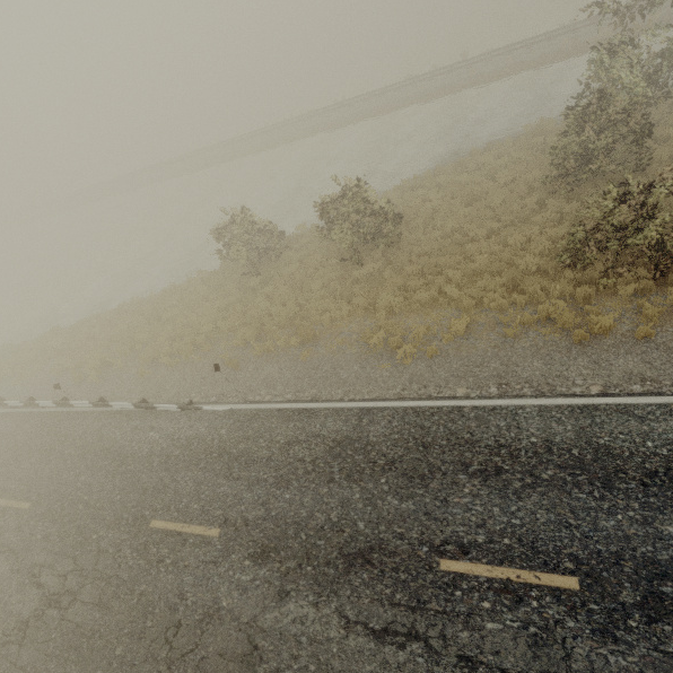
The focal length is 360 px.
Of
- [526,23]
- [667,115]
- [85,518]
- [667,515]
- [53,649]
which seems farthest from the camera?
[526,23]

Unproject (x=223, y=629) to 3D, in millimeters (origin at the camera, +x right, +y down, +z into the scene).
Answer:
(-2291, 5912, 7368)

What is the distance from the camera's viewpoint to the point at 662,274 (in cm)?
957

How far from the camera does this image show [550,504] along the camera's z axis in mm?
6959

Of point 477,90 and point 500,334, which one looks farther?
point 477,90

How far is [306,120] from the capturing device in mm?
33434

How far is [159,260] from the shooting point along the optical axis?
79.9ft

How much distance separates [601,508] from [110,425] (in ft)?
47.5

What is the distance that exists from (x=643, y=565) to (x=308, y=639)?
5899 millimetres

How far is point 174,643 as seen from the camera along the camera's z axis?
7.51m

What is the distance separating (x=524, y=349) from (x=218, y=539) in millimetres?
9145

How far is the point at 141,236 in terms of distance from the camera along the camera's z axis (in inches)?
1162

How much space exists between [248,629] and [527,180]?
1775 cm

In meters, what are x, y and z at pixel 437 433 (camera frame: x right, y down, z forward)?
(2.44, 2.33, 8.75)

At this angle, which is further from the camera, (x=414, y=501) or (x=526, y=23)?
(x=526, y=23)

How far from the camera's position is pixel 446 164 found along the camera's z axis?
1948 centimetres

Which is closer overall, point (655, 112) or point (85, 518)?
point (85, 518)

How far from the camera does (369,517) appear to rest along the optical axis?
7875mm

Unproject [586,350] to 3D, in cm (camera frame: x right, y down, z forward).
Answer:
(634, 36, 916)

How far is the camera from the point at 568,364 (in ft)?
29.8

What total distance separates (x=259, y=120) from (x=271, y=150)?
59.8ft

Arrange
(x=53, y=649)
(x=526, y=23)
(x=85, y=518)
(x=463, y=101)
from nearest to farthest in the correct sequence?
(x=53, y=649) < (x=85, y=518) < (x=463, y=101) < (x=526, y=23)
